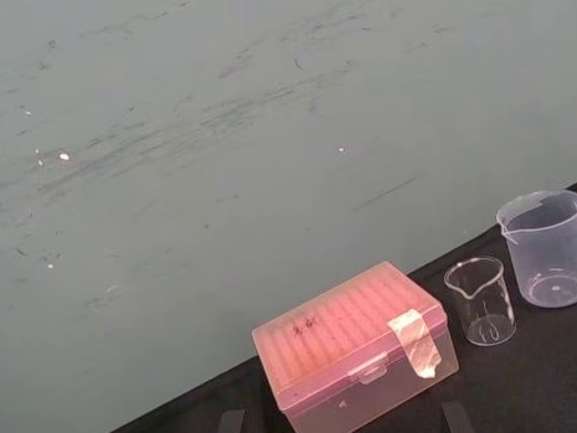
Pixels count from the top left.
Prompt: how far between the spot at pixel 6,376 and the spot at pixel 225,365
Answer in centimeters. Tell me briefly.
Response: It comes to 28.2cm.

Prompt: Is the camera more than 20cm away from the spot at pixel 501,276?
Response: yes

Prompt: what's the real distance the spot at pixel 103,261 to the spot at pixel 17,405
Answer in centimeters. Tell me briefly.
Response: That's roughly 23.7cm.

